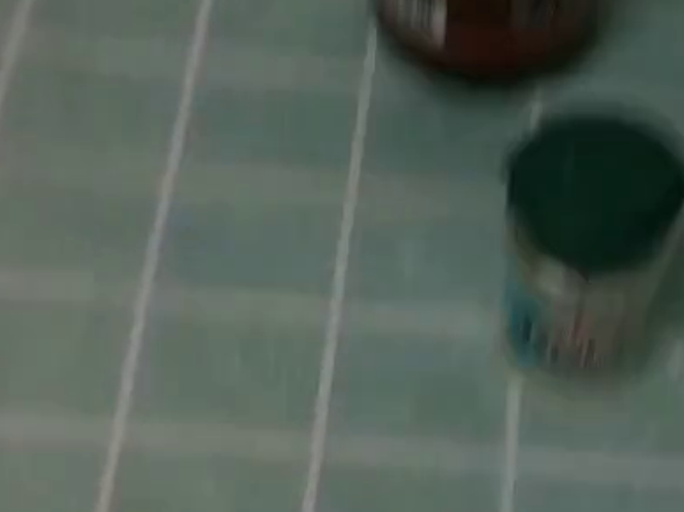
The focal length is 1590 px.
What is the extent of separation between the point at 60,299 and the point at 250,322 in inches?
1.85

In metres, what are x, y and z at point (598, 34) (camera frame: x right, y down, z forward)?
(0.072, -0.063, 0.449)

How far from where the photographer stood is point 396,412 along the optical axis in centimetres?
39.8

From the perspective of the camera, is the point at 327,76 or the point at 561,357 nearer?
the point at 561,357

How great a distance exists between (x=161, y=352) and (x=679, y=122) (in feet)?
0.495

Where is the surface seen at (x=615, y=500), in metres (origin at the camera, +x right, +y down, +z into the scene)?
(0.066, 0.060, 0.383)

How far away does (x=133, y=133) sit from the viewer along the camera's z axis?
442 millimetres

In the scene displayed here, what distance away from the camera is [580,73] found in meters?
0.443

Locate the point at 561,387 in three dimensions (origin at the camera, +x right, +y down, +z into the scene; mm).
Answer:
(54, 33, 398)

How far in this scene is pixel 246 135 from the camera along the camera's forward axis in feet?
1.442

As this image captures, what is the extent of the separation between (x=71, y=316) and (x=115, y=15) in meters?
0.093

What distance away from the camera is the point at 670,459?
1.268 feet

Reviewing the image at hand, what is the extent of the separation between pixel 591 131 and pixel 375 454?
11.2 cm

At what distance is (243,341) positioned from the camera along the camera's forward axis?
0.410 meters

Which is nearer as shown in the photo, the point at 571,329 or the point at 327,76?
the point at 571,329

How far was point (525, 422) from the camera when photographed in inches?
15.51

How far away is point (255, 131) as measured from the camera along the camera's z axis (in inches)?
17.31

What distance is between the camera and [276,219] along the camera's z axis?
42.6cm

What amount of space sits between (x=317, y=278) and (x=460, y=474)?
65mm

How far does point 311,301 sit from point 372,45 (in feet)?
0.267
